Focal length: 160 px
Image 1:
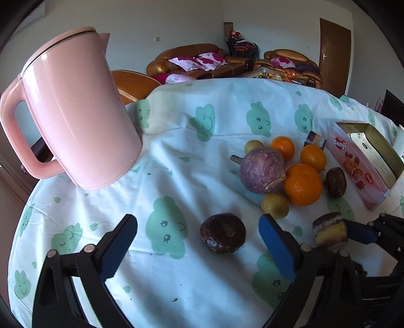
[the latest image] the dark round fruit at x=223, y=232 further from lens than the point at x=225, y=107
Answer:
nope
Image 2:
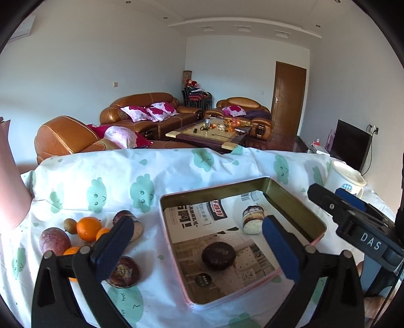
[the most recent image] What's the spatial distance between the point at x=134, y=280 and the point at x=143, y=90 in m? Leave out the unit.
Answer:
3.444
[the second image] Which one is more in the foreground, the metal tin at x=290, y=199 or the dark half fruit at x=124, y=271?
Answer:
dark half fruit
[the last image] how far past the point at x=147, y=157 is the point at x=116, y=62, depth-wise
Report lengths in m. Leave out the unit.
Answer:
1.670
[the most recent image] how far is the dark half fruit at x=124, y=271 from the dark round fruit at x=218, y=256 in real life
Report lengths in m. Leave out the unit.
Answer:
0.104
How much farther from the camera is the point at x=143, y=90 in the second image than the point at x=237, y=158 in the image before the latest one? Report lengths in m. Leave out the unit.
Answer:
2.630
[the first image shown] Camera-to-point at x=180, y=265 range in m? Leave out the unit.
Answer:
0.114
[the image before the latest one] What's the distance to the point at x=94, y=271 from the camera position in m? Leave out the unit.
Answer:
0.045
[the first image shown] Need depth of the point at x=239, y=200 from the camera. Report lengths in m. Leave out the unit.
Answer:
0.154
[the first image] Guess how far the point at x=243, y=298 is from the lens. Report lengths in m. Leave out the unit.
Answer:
0.089
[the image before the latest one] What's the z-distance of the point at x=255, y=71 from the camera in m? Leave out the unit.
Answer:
1.693
